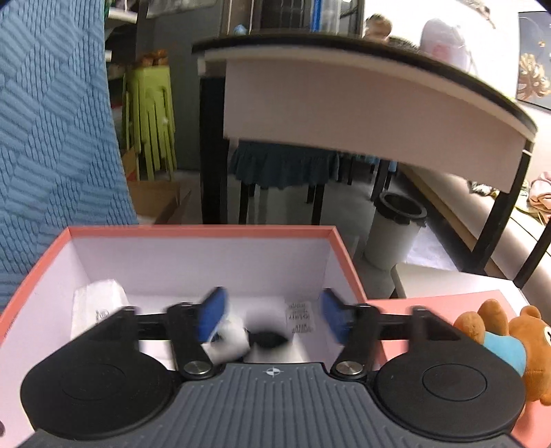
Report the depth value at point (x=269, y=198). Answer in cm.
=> ~161.5 cm
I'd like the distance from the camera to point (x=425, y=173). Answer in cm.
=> ~149.7 cm
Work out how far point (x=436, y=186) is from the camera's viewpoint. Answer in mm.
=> ~1348 mm
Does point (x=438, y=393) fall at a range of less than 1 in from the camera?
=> No
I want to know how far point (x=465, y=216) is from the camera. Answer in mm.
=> ~1039 mm
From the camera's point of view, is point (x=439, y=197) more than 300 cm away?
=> No
